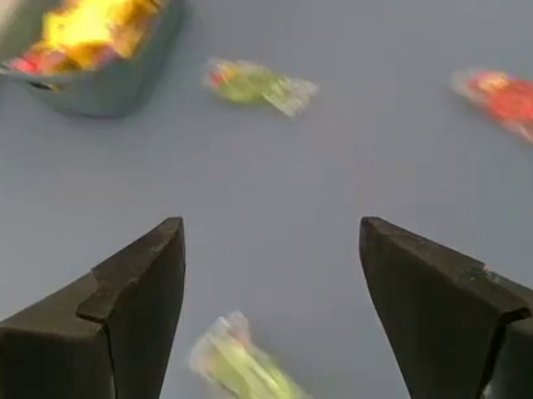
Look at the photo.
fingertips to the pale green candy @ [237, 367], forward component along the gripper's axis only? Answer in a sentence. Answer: Ignoring sideways offset, the pale green candy @ [237, 367] is ahead of the fingertips along the tool axis by 2.2 in.
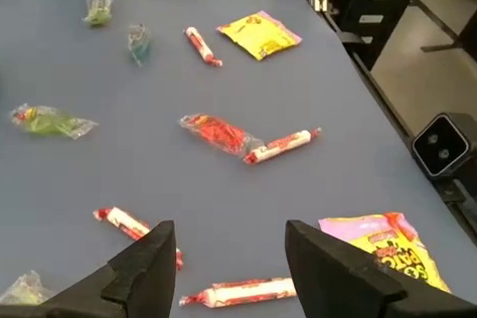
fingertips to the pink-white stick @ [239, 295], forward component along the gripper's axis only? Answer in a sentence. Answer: Ignoring sideways offset, the pink-white stick @ [239, 295] is ahead of the fingertips along the tool axis by 3.3 in.
